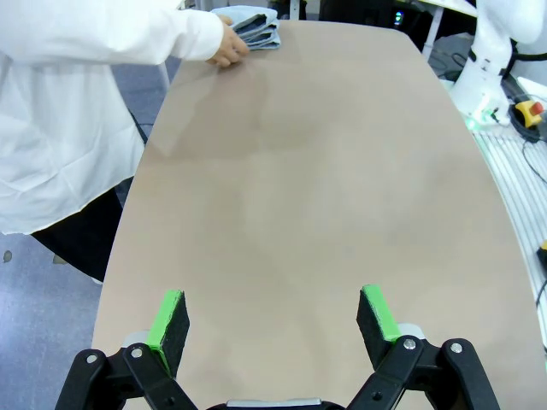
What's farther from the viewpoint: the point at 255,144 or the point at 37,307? point at 37,307
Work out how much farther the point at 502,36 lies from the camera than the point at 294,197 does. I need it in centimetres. 11.9
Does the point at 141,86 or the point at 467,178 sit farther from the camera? point at 141,86
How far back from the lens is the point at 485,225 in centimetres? 39.4
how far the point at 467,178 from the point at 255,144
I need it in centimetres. 35.4
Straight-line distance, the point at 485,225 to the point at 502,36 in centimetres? 55.4
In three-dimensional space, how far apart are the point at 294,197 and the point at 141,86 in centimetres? 217.0
